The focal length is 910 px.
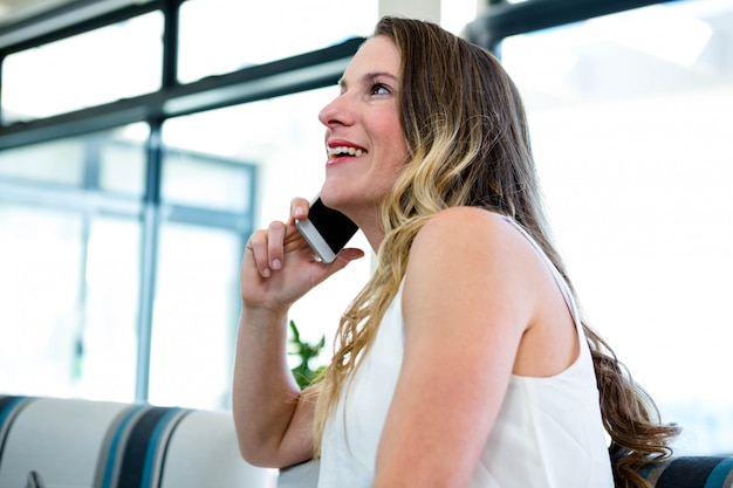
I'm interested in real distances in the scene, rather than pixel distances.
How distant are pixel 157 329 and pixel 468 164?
322 cm

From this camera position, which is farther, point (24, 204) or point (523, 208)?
point (24, 204)

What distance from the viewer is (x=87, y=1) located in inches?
162

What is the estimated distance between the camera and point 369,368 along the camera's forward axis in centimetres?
111

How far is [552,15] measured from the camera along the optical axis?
2736 mm

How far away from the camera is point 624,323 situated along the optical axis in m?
2.64

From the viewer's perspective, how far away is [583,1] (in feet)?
8.68

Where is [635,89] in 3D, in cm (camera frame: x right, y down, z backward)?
(79, -45, -268)

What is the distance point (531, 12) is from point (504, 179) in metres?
1.65

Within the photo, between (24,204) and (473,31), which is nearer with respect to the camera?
(473,31)

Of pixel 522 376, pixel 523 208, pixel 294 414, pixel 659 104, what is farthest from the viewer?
pixel 659 104

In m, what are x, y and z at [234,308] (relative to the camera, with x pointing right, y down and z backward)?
(-0.62, 0.30, -4.25)

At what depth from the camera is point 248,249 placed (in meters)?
1.62

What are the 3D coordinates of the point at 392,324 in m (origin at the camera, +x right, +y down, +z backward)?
(0.03, 0.10, -1.08)

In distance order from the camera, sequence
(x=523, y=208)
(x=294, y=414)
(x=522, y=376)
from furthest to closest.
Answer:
(x=294, y=414), (x=523, y=208), (x=522, y=376)

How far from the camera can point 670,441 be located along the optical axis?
1185 mm

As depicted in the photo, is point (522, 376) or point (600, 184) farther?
point (600, 184)

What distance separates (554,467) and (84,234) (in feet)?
12.9

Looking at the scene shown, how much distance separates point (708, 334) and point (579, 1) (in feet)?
3.33

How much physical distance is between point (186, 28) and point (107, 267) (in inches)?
49.9

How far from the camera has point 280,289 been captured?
5.12 ft

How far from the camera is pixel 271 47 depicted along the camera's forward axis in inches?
141

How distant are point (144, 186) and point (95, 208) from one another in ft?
1.41
